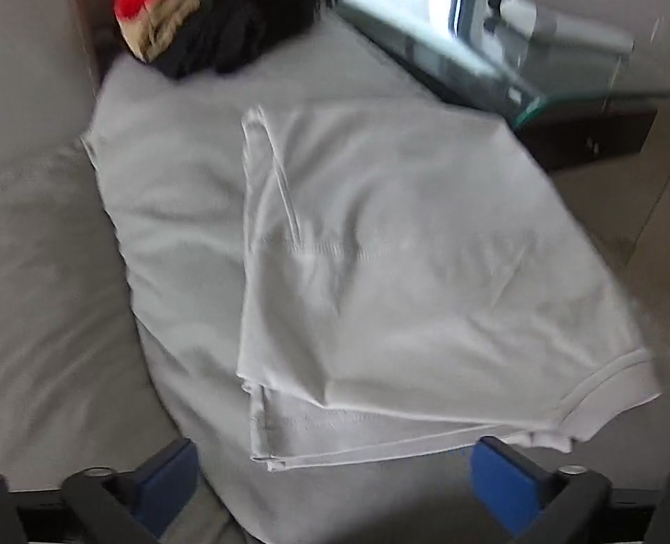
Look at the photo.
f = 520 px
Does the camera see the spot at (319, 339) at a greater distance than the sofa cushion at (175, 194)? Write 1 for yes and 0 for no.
0

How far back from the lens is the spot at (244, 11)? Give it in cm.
The spot at (244, 11) sits about 47.1cm away.

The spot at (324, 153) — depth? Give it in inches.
Estimated at 15.6in.

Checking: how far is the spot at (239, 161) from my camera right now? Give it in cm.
About 40.9cm.

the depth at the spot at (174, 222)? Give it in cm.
39.6cm or so.

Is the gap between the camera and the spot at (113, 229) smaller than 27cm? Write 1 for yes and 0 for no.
0

